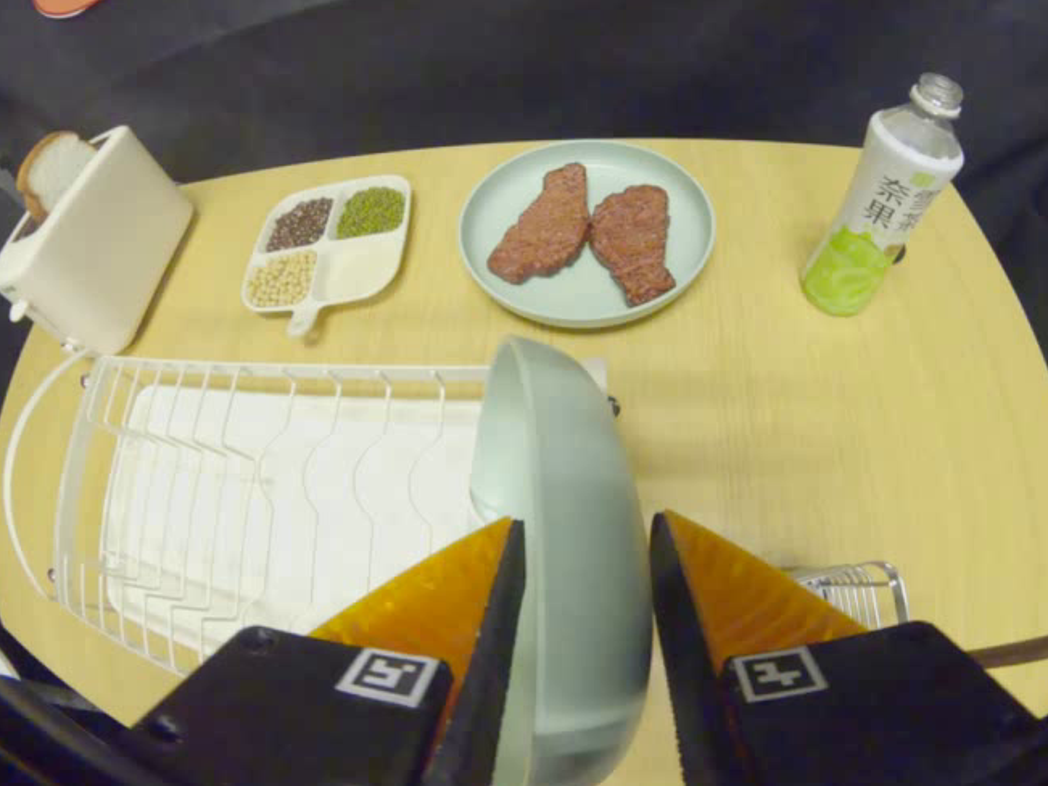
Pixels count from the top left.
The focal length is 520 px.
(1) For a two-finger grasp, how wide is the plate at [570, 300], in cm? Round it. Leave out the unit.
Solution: 21
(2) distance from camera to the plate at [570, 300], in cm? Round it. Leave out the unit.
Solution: 39
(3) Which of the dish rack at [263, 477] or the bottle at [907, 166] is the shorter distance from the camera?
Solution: bottle
